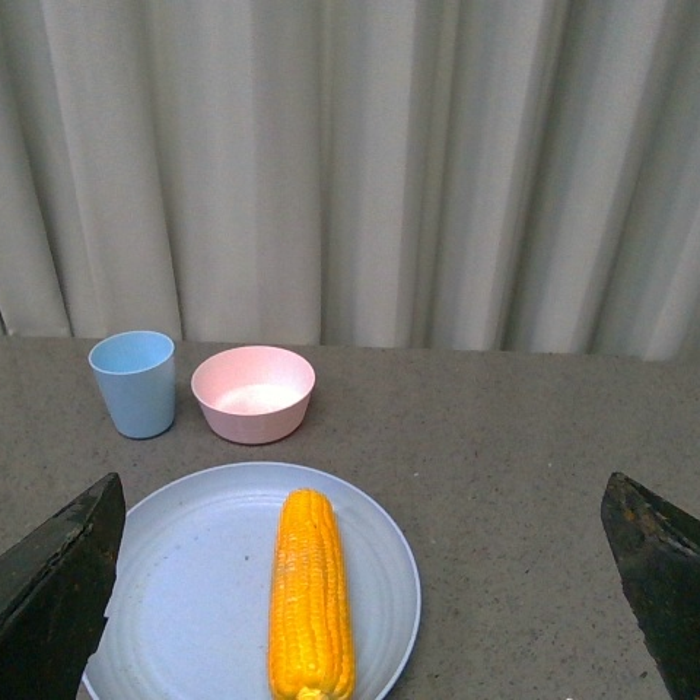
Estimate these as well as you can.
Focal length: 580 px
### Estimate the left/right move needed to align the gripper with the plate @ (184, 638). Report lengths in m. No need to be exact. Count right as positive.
-0.09

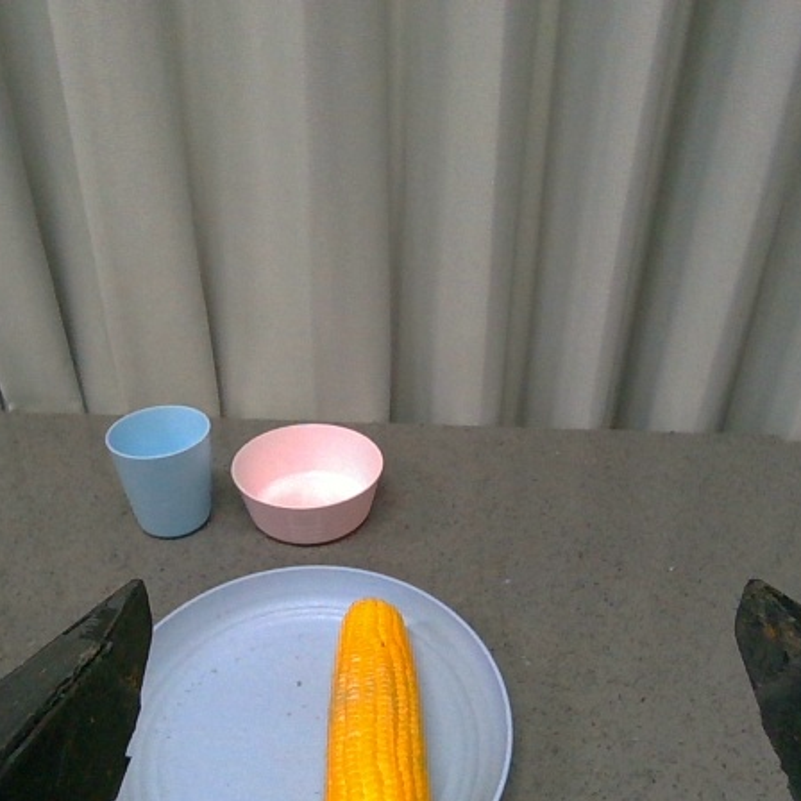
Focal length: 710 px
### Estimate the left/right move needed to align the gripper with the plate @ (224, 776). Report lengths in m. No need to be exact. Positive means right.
-0.09

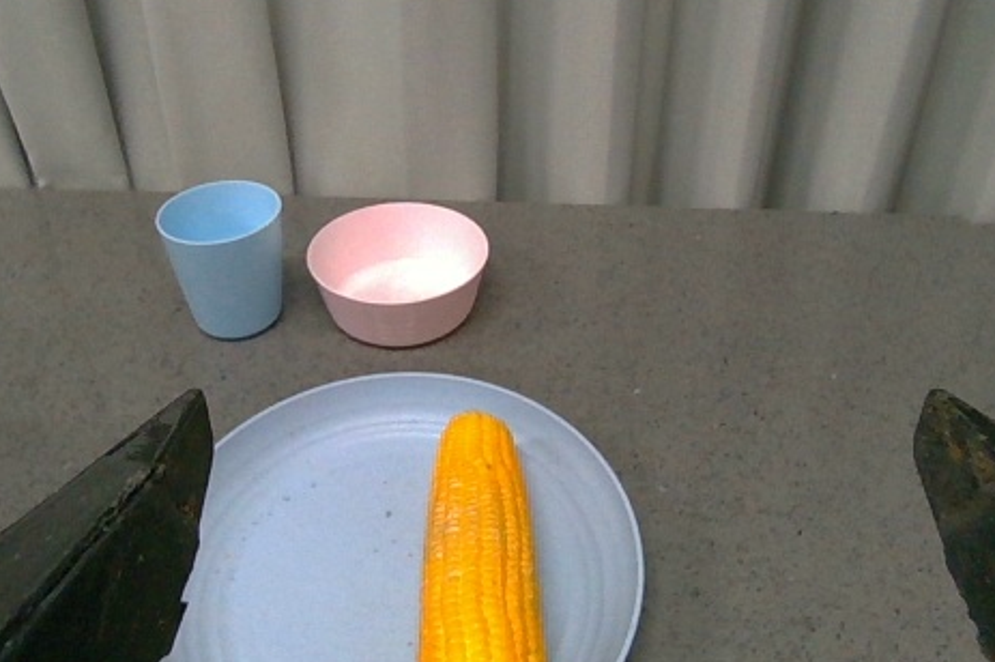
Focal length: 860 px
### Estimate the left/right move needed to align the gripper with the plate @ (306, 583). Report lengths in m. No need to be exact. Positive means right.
-0.09

